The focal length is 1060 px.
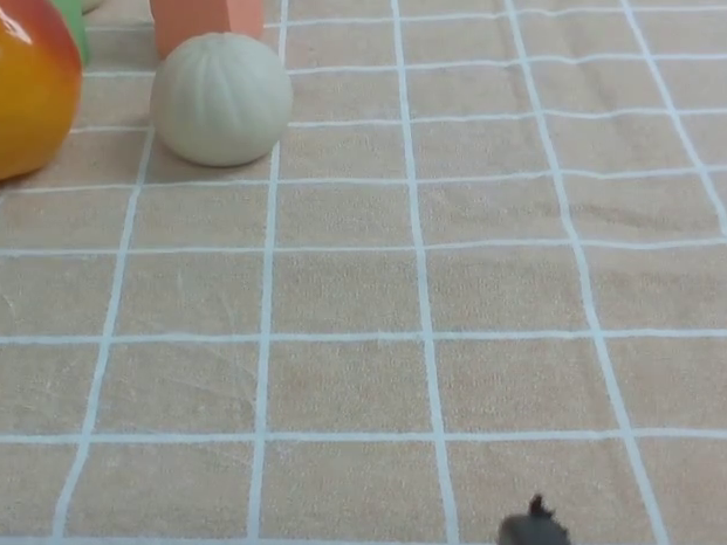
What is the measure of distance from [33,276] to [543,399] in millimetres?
163

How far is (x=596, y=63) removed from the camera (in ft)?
1.425

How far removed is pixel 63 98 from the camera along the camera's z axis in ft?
1.184

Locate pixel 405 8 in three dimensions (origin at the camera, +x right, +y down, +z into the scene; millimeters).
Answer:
(17, -114, 473)

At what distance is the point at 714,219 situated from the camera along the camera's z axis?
35.7 centimetres

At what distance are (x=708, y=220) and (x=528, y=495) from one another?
13.3cm

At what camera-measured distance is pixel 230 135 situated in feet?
1.207

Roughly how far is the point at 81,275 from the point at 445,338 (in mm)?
117

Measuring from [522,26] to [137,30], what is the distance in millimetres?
163

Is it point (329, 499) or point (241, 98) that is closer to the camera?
point (329, 499)

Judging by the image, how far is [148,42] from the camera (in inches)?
17.92

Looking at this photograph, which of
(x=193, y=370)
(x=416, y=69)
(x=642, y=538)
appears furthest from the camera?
(x=416, y=69)

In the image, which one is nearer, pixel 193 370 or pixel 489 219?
pixel 193 370

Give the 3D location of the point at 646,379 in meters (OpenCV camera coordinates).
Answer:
(0.077, 0.030, 0.301)

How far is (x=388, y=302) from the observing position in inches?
12.78

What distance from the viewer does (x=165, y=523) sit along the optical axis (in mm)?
258

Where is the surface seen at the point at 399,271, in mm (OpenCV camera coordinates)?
(11, 0, 336)

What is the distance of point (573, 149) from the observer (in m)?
0.389

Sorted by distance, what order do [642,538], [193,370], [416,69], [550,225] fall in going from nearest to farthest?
[642,538] → [193,370] → [550,225] → [416,69]

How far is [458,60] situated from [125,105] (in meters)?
0.133

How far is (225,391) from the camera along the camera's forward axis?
0.295m

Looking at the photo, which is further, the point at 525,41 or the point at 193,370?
the point at 525,41

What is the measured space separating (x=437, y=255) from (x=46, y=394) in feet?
0.425
